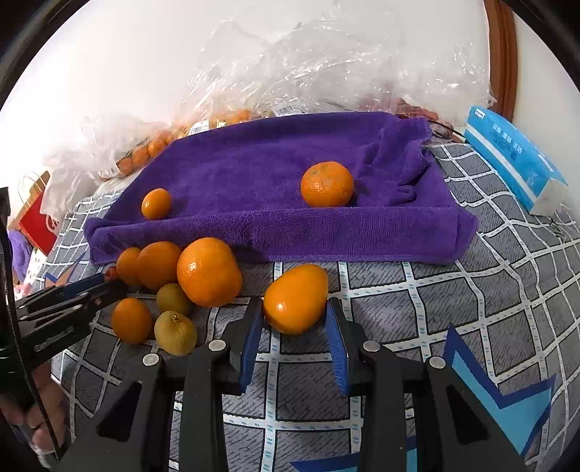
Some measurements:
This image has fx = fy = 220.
- pixel (306, 358) z-depth: 0.109 metres.
- the purple towel at (254, 171) z-depth: 0.237 metres.
- pixel (181, 110) z-depth: 0.335 metres.
- pixel (298, 108) z-depth: 0.285 metres.
- pixel (354, 396) z-depth: 0.064 metres.
- pixel (344, 110) z-depth: 0.282 metres.
